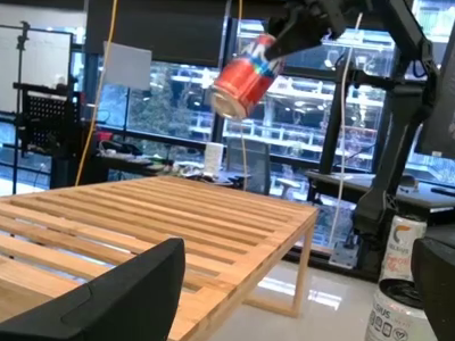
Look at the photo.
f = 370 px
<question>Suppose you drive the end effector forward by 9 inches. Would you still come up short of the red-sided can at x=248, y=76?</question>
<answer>Yes</answer>
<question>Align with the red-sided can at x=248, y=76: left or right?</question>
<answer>left</answer>
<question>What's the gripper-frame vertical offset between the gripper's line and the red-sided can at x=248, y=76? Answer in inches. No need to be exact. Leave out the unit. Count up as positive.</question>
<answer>1</answer>
